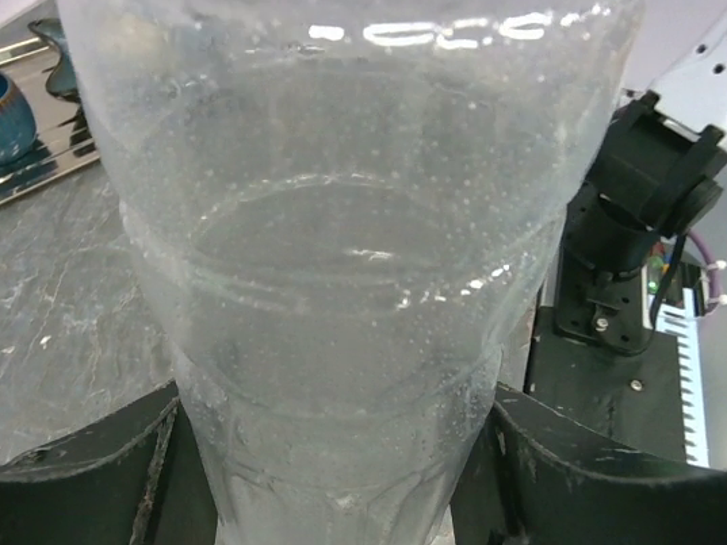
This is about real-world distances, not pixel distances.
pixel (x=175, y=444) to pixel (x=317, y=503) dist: 4 centimetres
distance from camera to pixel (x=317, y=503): 7 centimetres
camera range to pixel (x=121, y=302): 42 centimetres
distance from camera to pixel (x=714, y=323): 46 centimetres
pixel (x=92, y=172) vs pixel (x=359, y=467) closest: Pixel (x=359, y=467)
